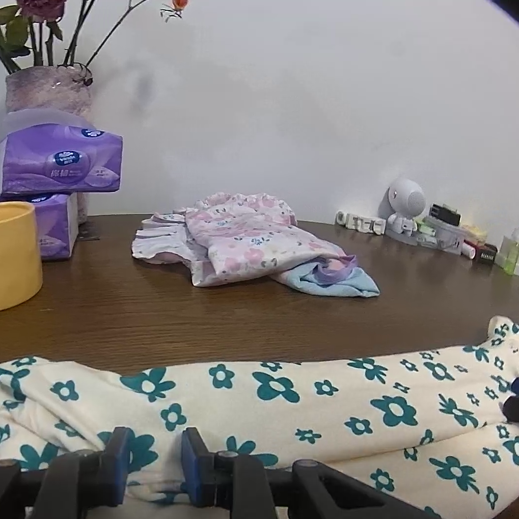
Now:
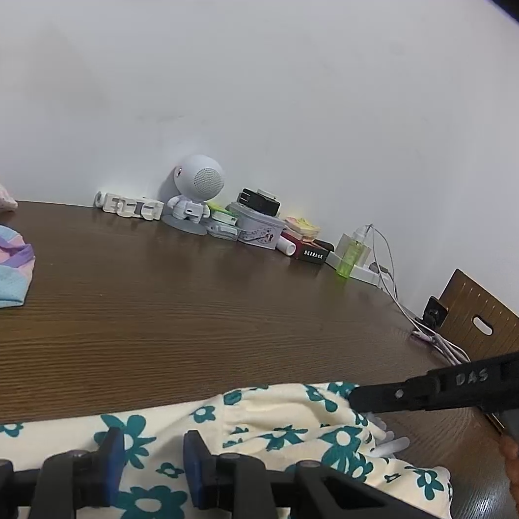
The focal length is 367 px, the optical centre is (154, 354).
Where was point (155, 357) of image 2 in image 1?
[456, 327]
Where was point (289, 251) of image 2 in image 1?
[471, 255]
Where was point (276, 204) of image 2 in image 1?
[457, 216]
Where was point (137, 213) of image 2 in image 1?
[371, 229]
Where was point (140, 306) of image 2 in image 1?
[428, 298]
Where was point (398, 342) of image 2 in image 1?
out of view
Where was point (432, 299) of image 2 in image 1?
out of view
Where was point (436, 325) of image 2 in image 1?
out of view
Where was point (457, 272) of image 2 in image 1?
out of view
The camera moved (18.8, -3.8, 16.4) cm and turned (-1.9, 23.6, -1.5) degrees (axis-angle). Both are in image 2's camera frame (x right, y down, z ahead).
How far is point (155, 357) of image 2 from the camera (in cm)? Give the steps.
Match in image 1: (456, 327)
Lens distortion: too large to triangulate
Depth by eye ≈ 25.2 cm
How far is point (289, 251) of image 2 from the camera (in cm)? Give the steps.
Match in image 1: (471, 255)
Lens distortion: too large to triangulate
Depth by eye ≈ 68.1 cm
